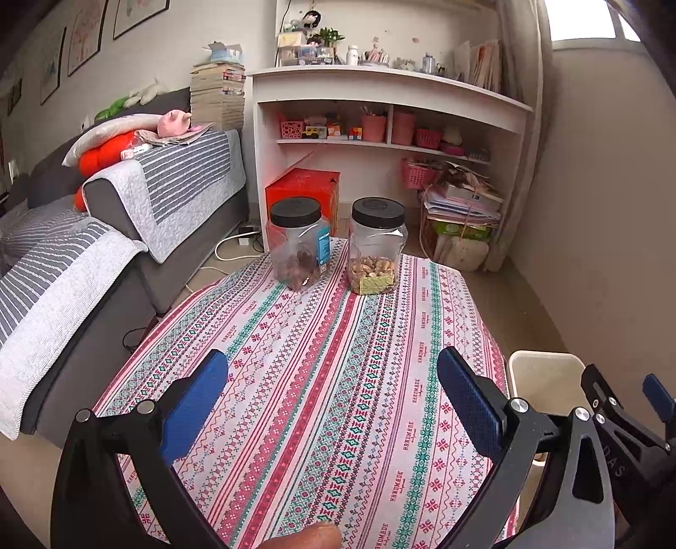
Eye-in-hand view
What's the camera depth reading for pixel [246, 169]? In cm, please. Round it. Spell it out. one hundred nineteen centimetres
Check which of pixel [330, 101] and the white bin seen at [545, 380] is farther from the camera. pixel [330, 101]
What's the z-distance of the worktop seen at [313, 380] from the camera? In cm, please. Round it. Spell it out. thirty-six centimetres
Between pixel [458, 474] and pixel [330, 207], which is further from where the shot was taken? pixel [330, 207]
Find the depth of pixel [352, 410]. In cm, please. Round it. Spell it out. thirty-two centimetres
